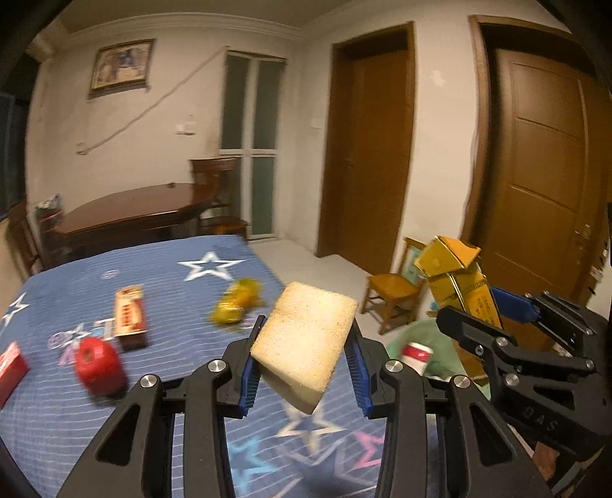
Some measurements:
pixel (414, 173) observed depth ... 125.8 cm
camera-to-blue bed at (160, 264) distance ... 49.4 cm
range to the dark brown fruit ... dark brown fruit not visible
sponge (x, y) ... (306, 341)
